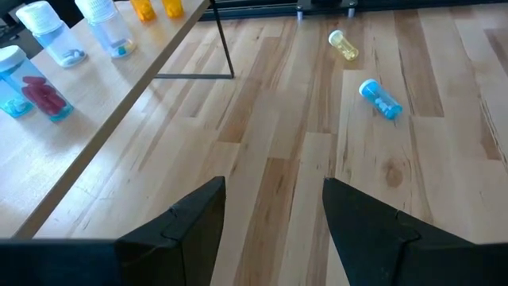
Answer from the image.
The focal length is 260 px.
The fingertips lie closer to one of the amber-yellow bottle at pixel (x=144, y=16) and the ribbed white cap at pixel (x=99, y=13): the ribbed white cap.
